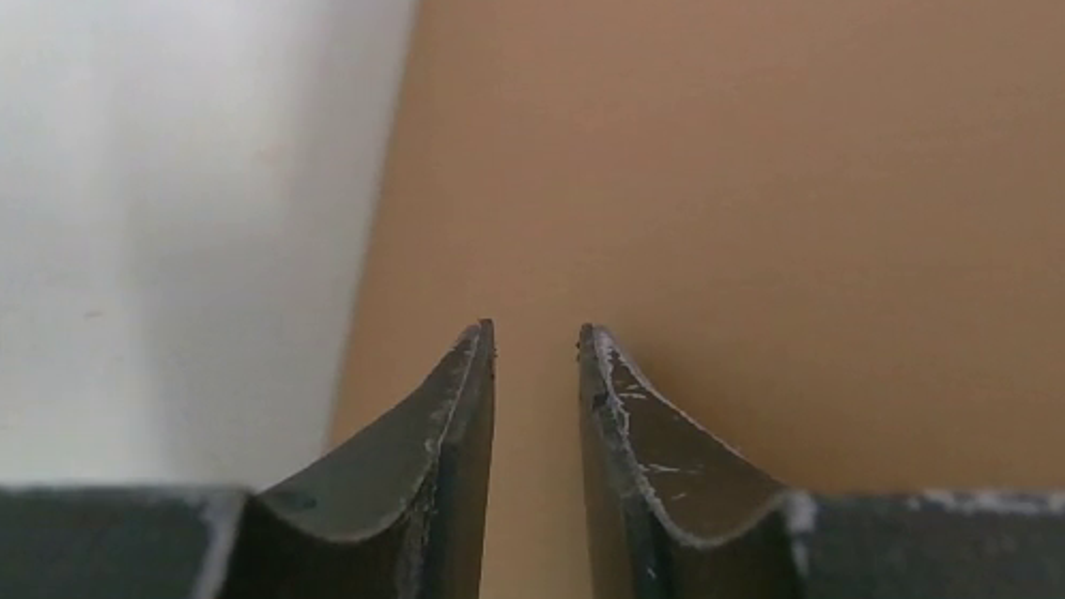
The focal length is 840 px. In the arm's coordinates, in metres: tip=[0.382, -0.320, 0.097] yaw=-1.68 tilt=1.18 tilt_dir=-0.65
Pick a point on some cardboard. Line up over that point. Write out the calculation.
Cardboard: at (807, 88)
Spot straight below the gripper: (255, 324)
Error right in the picture ≈ 0.018 m
Error up in the picture ≈ 0.042 m
Picture right, in the arm's axes = (cos(yaw), sin(yaw)) = (cos(-1.68), sin(-1.68)) = (-0.109, -0.994)
Picture up, in the arm's axes = (-sin(yaw), cos(yaw)) = (0.994, -0.109)
Move = error right × picture right + error up × picture up = 0.018 × (-0.109, -0.994) + 0.042 × (0.994, -0.109) = (0.040, -0.022) m
Target = tip + move = (0.382, -0.320) + (0.040, -0.022) = (0.422, -0.342) m
Length of the move = √(0.040² + (-0.022)²) = 0.046 m
Lined up already (within 0.02 m)? 0.046 ≥ 0.02, so no
